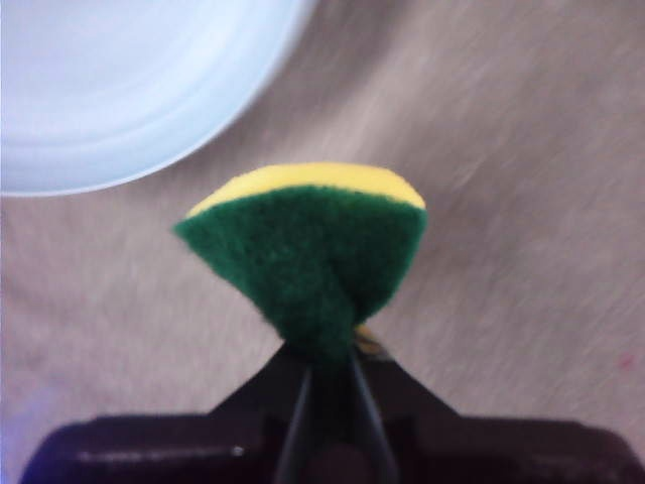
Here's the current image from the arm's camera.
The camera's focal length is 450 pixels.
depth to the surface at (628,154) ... 30.6 cm
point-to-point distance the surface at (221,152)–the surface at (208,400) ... 14.2 cm
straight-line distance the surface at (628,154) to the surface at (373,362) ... 29.2 cm
